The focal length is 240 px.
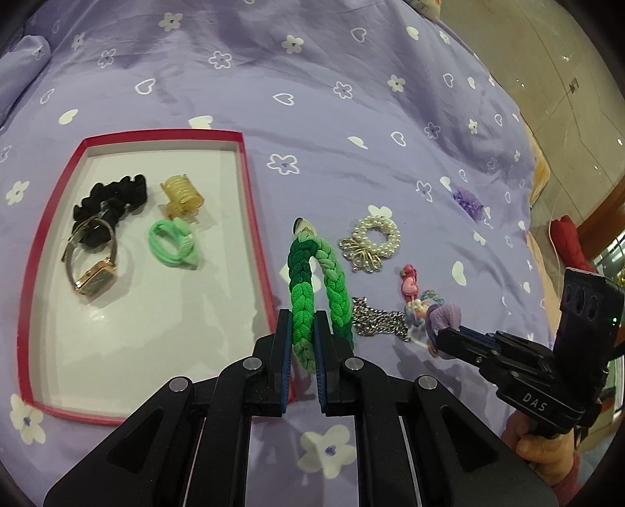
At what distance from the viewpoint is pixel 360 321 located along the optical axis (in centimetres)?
20.6

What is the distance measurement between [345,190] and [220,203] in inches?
6.21

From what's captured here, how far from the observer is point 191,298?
0.172m

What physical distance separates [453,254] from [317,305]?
0.817ft

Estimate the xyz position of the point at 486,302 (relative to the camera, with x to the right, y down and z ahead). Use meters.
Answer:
(0.290, 0.073, 0.289)

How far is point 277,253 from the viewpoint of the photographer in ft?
0.715

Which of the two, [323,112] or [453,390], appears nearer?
[453,390]

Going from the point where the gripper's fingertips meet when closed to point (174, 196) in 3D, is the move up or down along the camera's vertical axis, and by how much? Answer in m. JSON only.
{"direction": "up", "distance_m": 0.086}

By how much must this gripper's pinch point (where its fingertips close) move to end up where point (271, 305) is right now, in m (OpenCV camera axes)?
(-0.021, 0.000, 0.037)

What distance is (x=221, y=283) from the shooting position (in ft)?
0.613

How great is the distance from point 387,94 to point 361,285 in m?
0.451

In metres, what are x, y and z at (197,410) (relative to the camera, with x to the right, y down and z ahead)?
(-0.034, 0.051, 0.062)

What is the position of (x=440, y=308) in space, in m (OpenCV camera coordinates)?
(0.110, 0.042, 0.166)

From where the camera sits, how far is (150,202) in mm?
200

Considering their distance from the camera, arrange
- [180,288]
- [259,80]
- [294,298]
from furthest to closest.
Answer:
[259,80], [180,288], [294,298]

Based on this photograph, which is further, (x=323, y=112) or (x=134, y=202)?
(x=323, y=112)

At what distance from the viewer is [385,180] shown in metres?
0.336

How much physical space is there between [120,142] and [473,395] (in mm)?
506

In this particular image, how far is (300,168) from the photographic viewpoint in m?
0.296

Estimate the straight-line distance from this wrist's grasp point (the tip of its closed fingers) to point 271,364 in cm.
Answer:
5.3

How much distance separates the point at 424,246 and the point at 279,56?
0.417 meters

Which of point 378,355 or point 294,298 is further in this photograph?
point 378,355

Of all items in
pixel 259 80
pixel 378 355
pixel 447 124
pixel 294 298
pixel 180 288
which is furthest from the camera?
pixel 447 124

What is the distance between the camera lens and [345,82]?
391mm

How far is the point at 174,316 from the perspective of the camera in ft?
0.524

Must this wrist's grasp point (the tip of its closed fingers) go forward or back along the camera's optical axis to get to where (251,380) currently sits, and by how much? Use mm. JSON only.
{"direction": "back", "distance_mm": 58}

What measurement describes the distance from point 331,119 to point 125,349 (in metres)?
0.418
